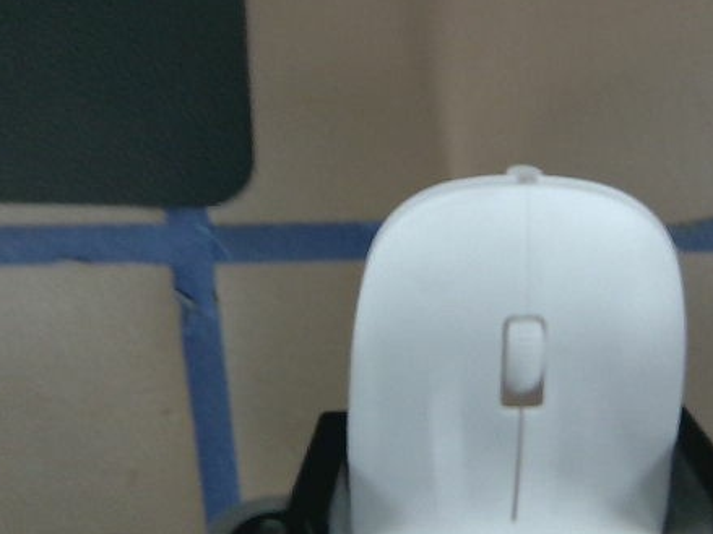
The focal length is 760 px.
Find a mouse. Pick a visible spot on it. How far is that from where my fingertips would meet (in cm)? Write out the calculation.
Where the fingertips would meet: pixel (500, 445), depth: about 16.0 cm
Mouse: pixel (515, 391), depth: about 13.2 cm
Forward = object depth - fingertip depth = 13.2 - 16.0 = -2.8 cm
Right of the fingertips: about 0.1 cm
Down from the fingertips: about -1.9 cm
Total distance = sqrt(forward^2 + right^2 + down^2) = sqrt((-2.8)^2 + 0.1^2 + (-1.9)^2) = 3.4 cm
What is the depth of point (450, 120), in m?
0.172
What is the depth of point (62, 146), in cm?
16.7
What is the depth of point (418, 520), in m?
0.136
